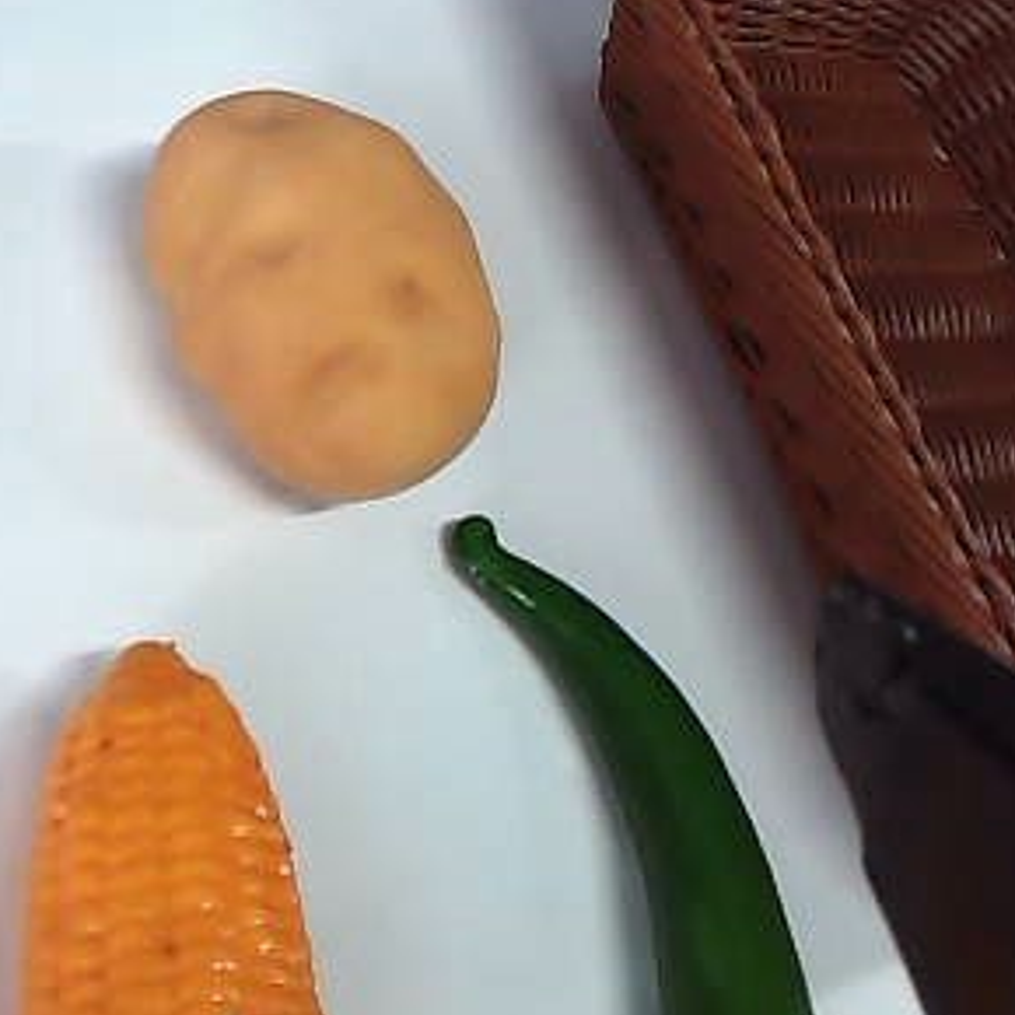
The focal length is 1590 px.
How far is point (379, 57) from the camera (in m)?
0.432
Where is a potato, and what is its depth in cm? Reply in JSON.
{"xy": [316, 271], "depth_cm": 30.1}
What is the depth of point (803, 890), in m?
0.347
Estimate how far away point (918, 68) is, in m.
0.514
